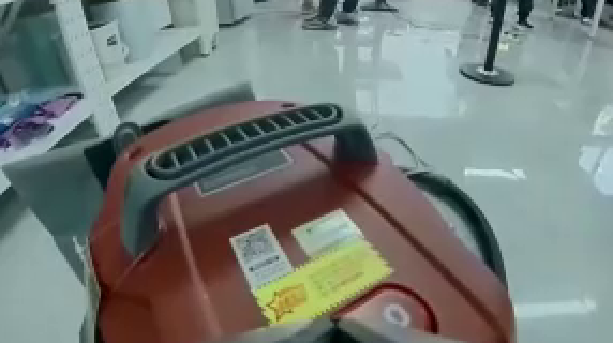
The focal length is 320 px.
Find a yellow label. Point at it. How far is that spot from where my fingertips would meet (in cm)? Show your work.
Where the fingertips would meet: at (360, 319), depth ≈ 11.0 cm
Yellow label: at (350, 271), depth ≈ 13.8 cm
Ahead = object depth - fingertip depth = 13.8 - 11.0 = 2.8 cm
Right of the fingertips ≈ -0.3 cm
Down from the fingertips ≈ -0.9 cm
Total distance = √(ahead² + right² + down²) = √(2.8² + (-0.3)² + (-0.9)²) = 3.0 cm
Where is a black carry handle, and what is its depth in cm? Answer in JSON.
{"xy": [198, 159], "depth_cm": 13.4}
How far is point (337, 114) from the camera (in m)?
0.17
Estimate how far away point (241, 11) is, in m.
2.43
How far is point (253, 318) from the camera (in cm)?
12.1
